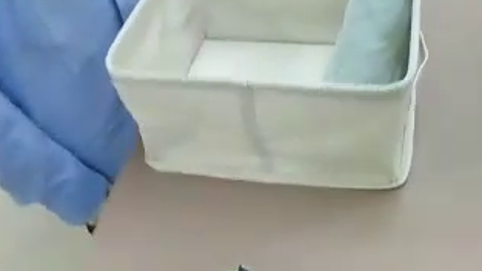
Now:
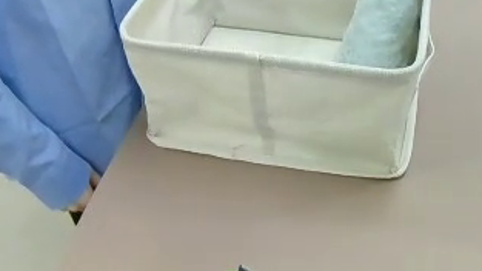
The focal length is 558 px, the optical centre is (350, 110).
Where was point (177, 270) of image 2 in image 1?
out of view
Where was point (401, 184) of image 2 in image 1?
[402, 192]
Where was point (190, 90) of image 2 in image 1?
[182, 117]
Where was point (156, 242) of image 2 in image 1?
out of view
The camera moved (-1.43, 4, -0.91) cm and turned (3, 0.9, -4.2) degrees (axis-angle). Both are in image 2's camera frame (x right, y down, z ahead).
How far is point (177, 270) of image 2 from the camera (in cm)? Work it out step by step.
Match in image 1: out of view, so can't triangulate
Depth ≈ 46.7 cm
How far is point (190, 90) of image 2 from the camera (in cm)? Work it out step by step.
Match in image 1: (182, 117)
Lens distortion: too large to triangulate
Depth ≈ 50.4 cm
